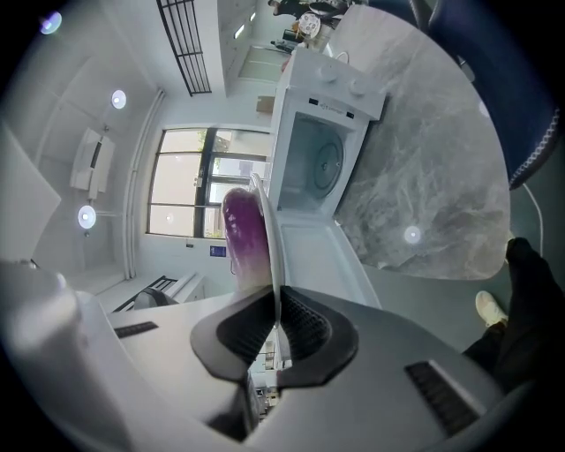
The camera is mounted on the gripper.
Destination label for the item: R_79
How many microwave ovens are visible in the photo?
There is one microwave oven visible.
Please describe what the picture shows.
A gripper holds a plate beside a purple eggplant, in front of an open white microwave on a grey marbled table in a bright room with a window.
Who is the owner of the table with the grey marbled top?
The photo cannot show this.
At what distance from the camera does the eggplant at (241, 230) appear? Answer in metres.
0.11 m
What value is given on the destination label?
R_79
